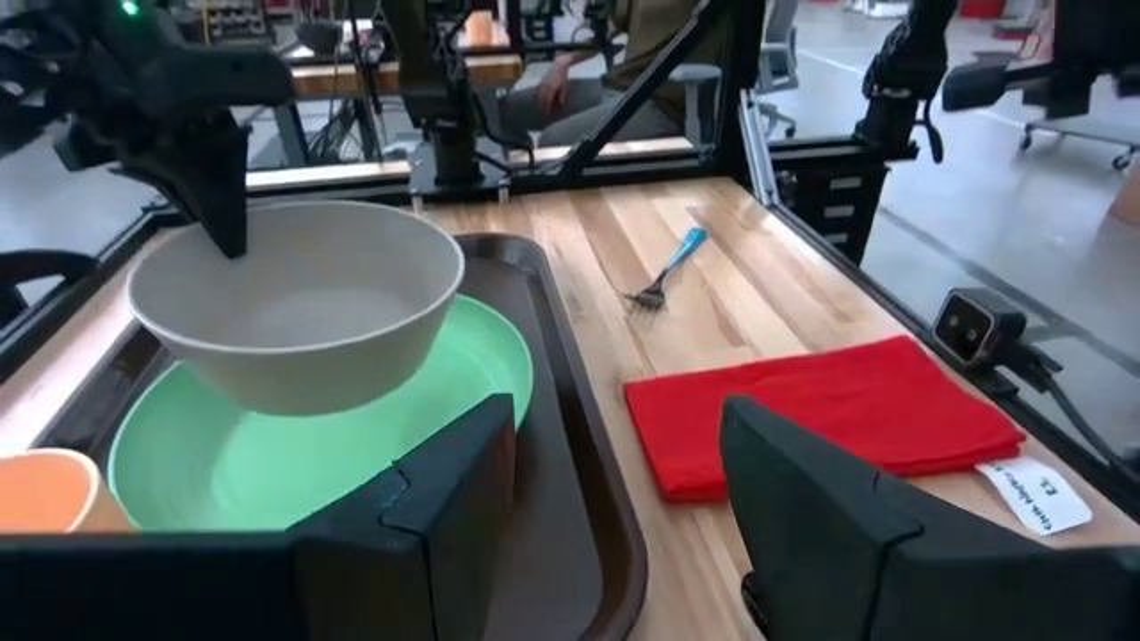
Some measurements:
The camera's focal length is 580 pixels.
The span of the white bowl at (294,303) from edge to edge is 0.153 meters.
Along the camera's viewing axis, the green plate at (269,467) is 0.368 meters out.
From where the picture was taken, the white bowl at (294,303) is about 0.370 meters away.
